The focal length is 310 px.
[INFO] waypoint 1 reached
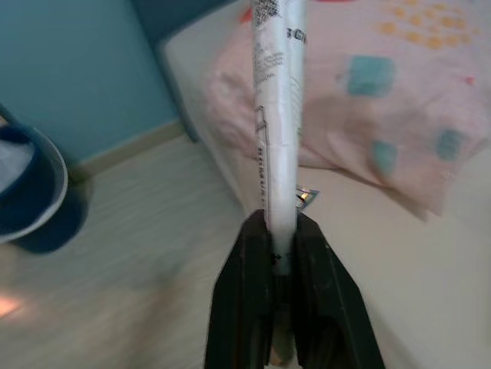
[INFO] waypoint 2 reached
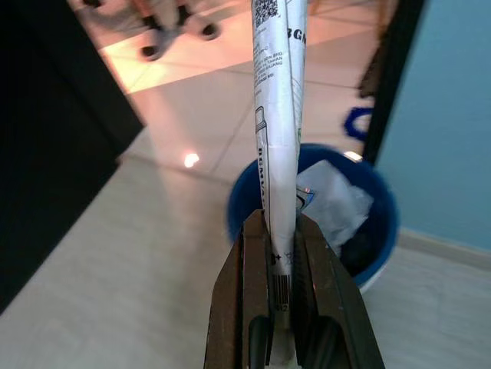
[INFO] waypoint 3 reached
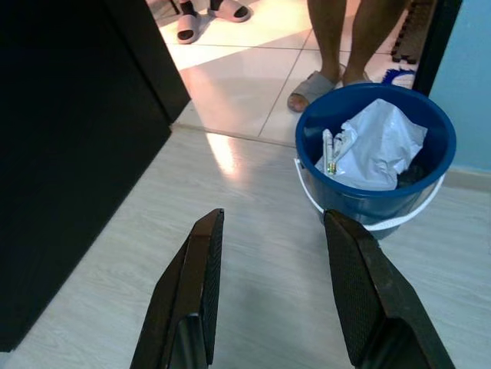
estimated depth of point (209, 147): 1.05 m.
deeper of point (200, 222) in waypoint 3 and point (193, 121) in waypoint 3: Point (193, 121) in waypoint 3.
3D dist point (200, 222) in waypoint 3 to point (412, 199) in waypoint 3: 0.54 m.
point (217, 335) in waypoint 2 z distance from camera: 0.06 m.
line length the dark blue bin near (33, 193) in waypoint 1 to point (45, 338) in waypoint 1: 0.39 m.
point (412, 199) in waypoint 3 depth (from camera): 0.54 m.
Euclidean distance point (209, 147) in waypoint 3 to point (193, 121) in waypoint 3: 0.16 m.
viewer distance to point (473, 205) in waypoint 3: 0.75 m.
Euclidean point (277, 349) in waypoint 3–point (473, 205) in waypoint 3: 0.57 m.
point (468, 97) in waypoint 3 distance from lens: 0.59 m.
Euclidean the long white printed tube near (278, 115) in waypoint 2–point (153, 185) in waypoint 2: 0.93 m.
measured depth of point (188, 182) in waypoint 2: 0.95 m.
